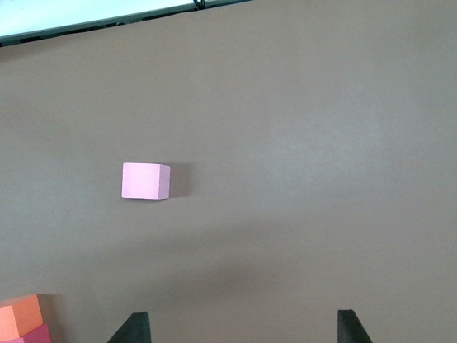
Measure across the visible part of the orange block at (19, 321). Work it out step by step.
Real span ≈ 6.8 cm
Edges: (15, 299), (22, 336)
Span in the image = √((22 − 15)² + (336 − 299)²) = 38 px
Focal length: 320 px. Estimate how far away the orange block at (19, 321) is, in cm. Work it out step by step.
Distance from the camera = focal length × real span / span in the image = 320 × 6.8 / 38 = 57.3 cm
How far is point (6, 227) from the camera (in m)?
0.600
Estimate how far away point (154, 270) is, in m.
0.597
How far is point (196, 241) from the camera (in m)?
0.593
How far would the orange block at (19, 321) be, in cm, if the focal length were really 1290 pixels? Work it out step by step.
Distance from the camera = focal length × real span / span in the image = 1290 × 6.8 / 38 = 230.8 cm
